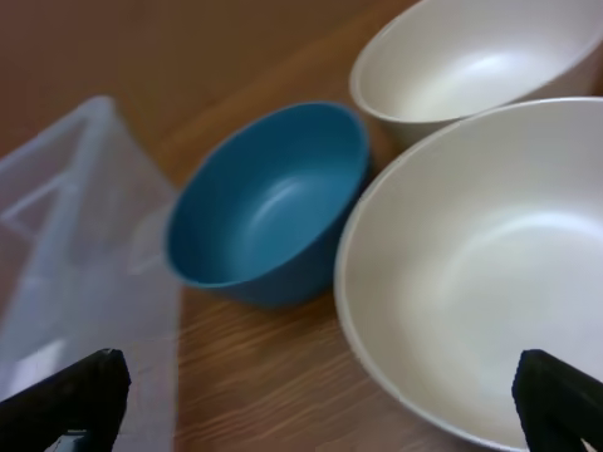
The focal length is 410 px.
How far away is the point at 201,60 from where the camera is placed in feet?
1.849

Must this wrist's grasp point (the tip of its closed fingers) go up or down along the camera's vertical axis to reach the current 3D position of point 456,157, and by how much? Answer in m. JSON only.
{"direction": "up", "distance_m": 0.073}

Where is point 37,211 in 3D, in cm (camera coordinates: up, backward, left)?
(1.5, -43.9, 28.0)

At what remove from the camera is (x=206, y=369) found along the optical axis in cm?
29.3

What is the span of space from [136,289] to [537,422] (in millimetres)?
279

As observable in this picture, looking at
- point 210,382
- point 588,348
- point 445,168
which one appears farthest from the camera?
point 210,382

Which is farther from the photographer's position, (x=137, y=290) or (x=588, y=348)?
(x=137, y=290)

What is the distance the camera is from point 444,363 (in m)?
0.210

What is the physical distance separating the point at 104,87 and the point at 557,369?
629 mm

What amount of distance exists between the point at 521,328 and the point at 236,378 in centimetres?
17.9

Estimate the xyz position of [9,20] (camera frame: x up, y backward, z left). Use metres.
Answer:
(0.251, -0.504, 0.356)

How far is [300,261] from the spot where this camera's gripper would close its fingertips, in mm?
137

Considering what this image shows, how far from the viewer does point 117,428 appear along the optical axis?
0.098 metres

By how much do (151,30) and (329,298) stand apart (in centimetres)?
45.1

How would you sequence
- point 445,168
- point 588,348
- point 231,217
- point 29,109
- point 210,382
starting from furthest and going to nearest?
1. point 29,109
2. point 231,217
3. point 210,382
4. point 445,168
5. point 588,348

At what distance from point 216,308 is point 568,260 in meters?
0.243

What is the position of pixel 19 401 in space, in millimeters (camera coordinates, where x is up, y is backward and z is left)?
(-30, -71, 49)

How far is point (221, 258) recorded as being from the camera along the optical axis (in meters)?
0.336

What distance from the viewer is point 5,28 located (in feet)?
1.669

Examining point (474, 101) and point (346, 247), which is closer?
point (346, 247)

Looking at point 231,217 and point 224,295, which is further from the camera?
point 231,217

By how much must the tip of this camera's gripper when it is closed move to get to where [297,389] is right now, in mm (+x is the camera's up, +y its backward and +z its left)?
(-65, -152, 6)

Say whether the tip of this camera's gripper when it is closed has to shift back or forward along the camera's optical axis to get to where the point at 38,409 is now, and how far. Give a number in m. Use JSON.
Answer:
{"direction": "back", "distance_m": 0.023}

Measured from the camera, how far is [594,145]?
0.655 ft

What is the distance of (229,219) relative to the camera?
35.5 centimetres

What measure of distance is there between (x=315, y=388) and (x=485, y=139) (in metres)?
0.172

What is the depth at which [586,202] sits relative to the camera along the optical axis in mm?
211
